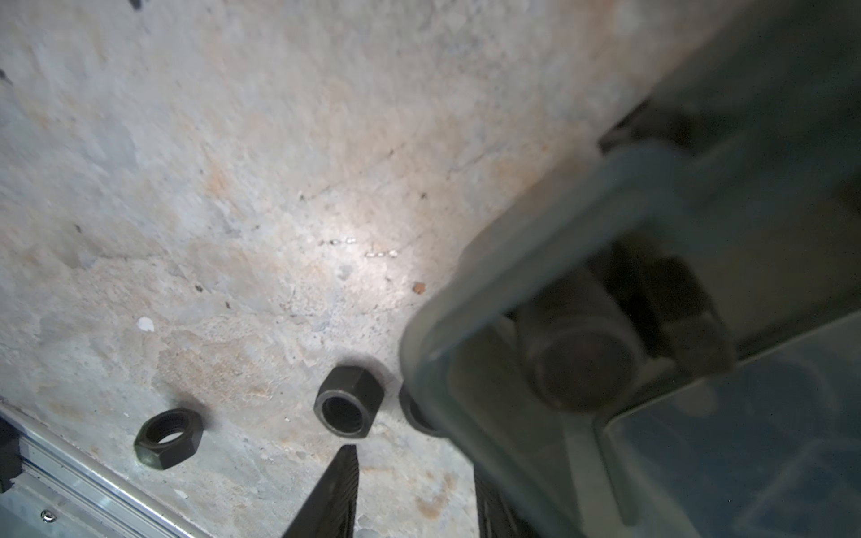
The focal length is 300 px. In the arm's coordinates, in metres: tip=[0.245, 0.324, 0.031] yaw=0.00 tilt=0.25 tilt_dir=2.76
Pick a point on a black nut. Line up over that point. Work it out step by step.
Black nut: pixel (159, 454)
Going straight down, the gripper lands at: (419, 436)
Error right in the picture ≈ -0.105 m
Error up in the picture ≈ -0.023 m
Picture right, in the arm's axes = (cos(yaw), sin(yaw)) = (cos(0.00), sin(0.00)) = (1.000, 0.000)
Picture up, in the arm's axes = (-sin(yaw), cos(yaw)) = (0.000, 1.000)
Move = error right · picture right + error up · picture up = -0.105 · (1.000, 0.000) + (-0.023) · (0.000, 1.000) = (-0.105, -0.023) m
New position = tip + move = (0.245, 0.324) + (-0.105, -0.023) = (0.140, 0.301) m
Length of the move = √((-0.105)² + (-0.023)²) = 0.107 m
Lined up already (within 0.02 m)? 0.107 ≥ 0.02, so no
